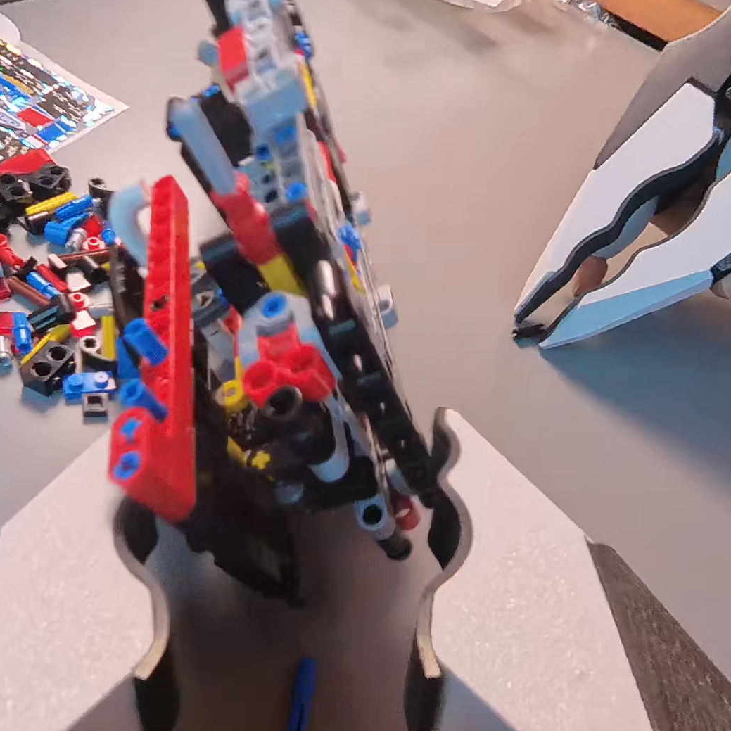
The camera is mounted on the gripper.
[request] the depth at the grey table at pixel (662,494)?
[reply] 237 millimetres
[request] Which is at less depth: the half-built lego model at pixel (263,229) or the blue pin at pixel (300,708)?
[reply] the half-built lego model
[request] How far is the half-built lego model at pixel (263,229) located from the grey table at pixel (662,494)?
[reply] 205 millimetres
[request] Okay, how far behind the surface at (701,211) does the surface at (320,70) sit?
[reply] 142 millimetres
